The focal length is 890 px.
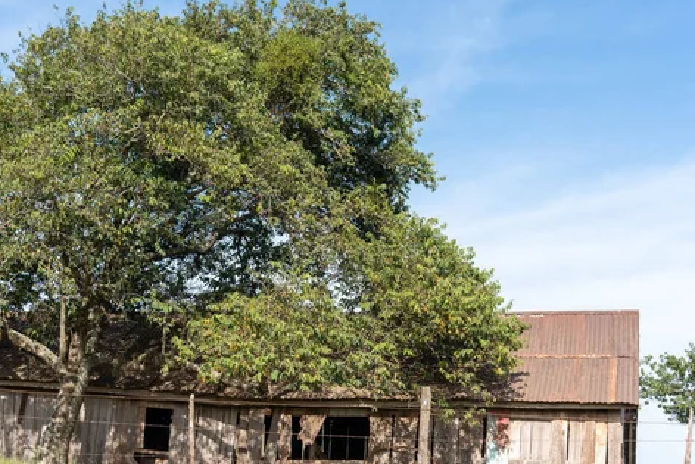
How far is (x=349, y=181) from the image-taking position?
25.8 m

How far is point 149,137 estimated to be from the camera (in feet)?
67.5

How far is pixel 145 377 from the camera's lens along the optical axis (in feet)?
79.0

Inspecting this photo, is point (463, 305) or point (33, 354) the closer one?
point (463, 305)

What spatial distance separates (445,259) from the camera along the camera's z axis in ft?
67.7

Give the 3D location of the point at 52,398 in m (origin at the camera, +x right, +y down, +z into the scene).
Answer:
(-8.31, 4.68, 24.73)

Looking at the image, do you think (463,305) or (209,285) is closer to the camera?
(463,305)

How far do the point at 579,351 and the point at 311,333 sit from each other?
7.34m

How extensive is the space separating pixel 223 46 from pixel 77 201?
18.9 ft

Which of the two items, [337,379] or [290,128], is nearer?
[337,379]

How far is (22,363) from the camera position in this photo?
25.4 meters

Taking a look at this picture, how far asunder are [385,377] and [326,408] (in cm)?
364

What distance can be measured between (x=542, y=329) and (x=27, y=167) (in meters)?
13.8

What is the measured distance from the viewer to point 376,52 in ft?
82.9

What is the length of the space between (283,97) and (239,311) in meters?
6.77

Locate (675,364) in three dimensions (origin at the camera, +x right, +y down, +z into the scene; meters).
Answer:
(11.27, 4.56, 30.96)

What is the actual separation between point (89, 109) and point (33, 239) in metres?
3.30

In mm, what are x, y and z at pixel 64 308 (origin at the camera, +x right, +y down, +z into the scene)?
(-6858, 1853, 21279)

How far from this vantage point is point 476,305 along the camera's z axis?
19.9m

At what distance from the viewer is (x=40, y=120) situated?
70.7 ft

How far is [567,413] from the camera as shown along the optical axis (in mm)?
21079
